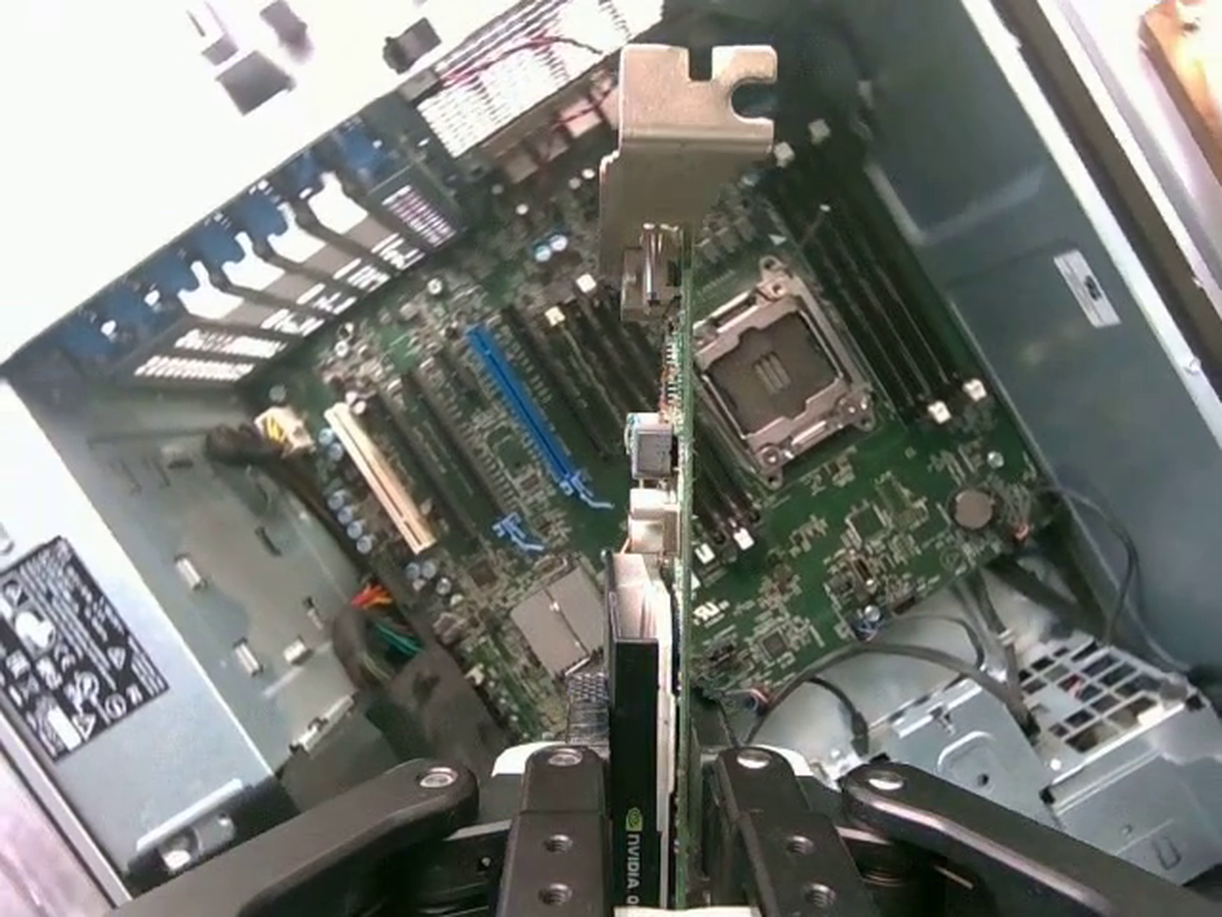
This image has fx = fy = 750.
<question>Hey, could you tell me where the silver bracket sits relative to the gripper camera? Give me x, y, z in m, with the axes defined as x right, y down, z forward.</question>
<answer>0.011, -0.049, 0.114</answer>
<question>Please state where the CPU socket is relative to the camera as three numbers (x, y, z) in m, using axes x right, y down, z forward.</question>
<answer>0.088, -0.044, 0.382</answer>
